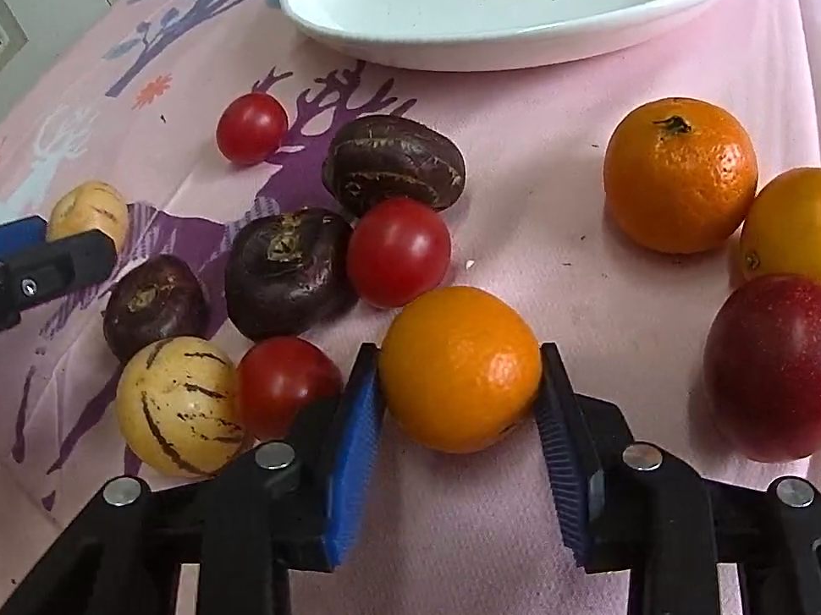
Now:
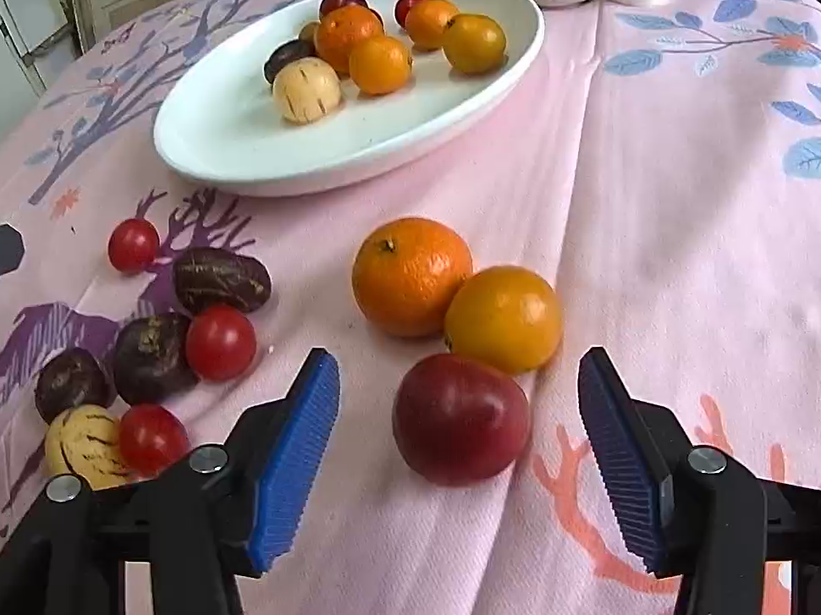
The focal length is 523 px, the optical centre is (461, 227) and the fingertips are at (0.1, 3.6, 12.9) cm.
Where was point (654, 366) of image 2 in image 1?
out of view
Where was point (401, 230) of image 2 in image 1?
[687, 108]
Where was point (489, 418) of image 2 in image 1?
out of view
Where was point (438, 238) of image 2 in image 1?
[730, 124]
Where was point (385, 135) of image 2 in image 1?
[594, 10]
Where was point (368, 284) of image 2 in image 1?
[644, 176]
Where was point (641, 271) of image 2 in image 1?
out of view
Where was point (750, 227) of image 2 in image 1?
out of view
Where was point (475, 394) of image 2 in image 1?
out of view
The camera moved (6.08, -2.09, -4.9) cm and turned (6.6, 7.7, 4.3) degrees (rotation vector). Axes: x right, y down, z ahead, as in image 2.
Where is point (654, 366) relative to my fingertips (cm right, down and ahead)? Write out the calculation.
Match in image 1: out of view, so can't triangulate
Estimated depth ≈ 16.6 cm
Right of the camera ≈ 6.6 cm
Down from the camera ≈ 4.8 cm
Offset = (right, down, depth) - fingertips = (6.6, 4.8, 16.6) - (0.1, 3.6, 12.9) = (6.5, 1.2, 3.7) cm
Is that point where the fingertips would close? no
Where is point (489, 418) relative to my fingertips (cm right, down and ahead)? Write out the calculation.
Match in image 1: out of view, so can't triangulate
Estimated depth ≈ 13.4 cm
Right of the camera ≈ 0.8 cm
Down from the camera ≈ 5.1 cm
Offset = (right, down, depth) - fingertips = (0.8, 5.1, 13.4) - (0.1, 3.6, 12.9) = (0.7, 1.5, 0.5) cm
Is that point where the fingertips would close? maybe
